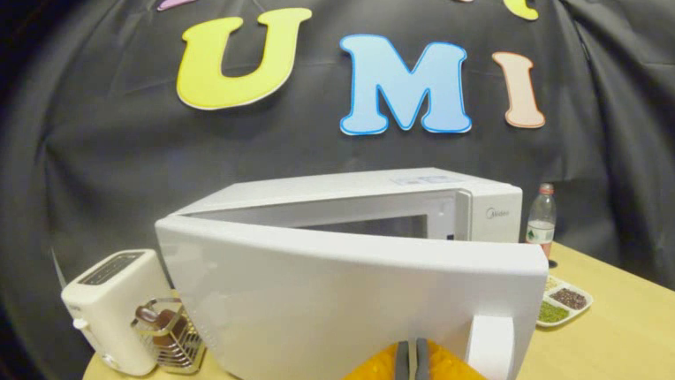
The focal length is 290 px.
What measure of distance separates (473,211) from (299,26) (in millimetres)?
684

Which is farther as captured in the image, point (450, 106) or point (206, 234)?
point (450, 106)

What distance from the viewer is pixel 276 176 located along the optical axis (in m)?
0.664

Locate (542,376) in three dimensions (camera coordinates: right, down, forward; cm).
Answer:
(25.8, 28.8, 22.2)

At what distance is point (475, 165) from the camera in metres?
0.723

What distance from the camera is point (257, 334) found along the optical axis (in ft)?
0.679

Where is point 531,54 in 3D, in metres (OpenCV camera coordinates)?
(0.651, -0.597, 0.741)

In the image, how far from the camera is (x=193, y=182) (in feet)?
2.035

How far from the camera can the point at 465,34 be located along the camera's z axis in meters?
0.706

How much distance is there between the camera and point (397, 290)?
0.137 m

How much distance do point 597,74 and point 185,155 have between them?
56.55 inches

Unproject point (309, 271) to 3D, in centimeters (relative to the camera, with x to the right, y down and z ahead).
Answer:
(-1.8, 5.3, 15.9)

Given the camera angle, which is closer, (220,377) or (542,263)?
(542,263)

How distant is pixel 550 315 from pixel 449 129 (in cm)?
58.1

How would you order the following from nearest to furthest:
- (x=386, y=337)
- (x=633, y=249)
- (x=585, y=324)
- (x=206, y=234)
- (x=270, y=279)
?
(x=386, y=337) < (x=270, y=279) < (x=206, y=234) < (x=585, y=324) < (x=633, y=249)

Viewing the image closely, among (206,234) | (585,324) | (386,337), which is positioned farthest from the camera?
(585,324)

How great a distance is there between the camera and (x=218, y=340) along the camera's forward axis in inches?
9.90

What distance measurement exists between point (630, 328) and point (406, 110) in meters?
0.759

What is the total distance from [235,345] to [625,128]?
4.112 feet

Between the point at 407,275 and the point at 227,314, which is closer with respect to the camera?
the point at 407,275

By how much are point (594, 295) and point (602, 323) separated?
0.107 m

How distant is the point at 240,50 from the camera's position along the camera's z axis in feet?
2.039

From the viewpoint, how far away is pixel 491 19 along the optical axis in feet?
2.345
